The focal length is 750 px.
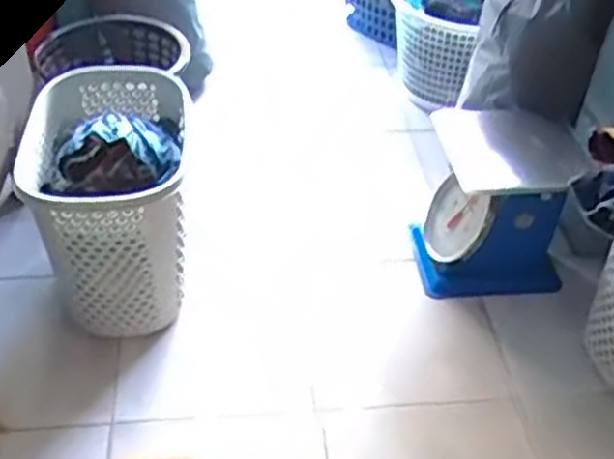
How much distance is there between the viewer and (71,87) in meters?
1.505

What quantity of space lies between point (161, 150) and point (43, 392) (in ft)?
1.742

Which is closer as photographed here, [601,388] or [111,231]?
[111,231]

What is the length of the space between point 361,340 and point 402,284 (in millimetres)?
149

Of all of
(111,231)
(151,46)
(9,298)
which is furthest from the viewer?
(151,46)

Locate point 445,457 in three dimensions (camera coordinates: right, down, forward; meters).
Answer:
(0.233, 0.384, 1.277)

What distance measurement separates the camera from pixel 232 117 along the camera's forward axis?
246.3 centimetres

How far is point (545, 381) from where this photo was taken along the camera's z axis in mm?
1527

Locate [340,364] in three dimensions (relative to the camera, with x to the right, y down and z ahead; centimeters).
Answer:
(7.1, 28.3, 158.2)

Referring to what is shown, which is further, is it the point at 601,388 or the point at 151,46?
the point at 151,46

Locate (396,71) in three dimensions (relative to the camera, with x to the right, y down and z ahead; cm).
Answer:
(27.7, -48.5, 232.5)

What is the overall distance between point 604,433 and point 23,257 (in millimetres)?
1252

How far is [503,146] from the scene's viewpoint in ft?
5.263

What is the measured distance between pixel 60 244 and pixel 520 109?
0.969 meters

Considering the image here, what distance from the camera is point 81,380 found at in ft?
4.914

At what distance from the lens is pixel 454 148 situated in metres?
1.566

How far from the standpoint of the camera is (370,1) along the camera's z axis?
7.652 ft

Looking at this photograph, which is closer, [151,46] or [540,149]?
[540,149]

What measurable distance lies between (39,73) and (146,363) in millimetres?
663

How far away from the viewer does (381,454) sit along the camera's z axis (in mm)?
1246

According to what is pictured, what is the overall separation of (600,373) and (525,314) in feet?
0.610

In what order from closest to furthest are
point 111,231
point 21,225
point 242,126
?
1. point 111,231
2. point 21,225
3. point 242,126

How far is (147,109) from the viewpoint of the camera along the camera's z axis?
1547mm
